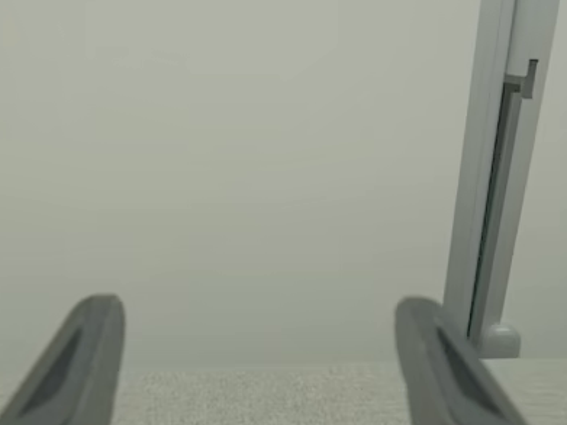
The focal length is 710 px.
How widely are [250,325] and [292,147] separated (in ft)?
0.599

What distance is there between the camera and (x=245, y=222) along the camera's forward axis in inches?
26.03

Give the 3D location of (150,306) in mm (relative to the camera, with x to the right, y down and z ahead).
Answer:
(-128, 93, 680)

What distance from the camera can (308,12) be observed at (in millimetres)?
607

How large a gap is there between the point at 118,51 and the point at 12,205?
0.170m

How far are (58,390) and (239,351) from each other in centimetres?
62.4

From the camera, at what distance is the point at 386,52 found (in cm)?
62.1

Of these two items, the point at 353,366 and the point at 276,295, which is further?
the point at 276,295

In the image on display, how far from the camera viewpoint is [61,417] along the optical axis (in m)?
0.078

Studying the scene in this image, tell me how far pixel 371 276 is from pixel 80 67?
326 mm

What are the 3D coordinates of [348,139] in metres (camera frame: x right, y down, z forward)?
(0.059, -0.063, 0.643)

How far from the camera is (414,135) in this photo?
0.646m

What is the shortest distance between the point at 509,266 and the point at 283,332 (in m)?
0.233

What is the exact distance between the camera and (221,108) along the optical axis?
0.627m

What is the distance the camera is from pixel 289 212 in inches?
25.98

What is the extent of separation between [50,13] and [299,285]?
0.325 metres

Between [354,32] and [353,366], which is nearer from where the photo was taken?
[353,366]

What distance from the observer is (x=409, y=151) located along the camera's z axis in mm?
650

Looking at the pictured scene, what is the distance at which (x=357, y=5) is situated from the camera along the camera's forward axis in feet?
1.994

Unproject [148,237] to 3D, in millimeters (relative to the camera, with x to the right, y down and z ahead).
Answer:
(-124, 24, 659)
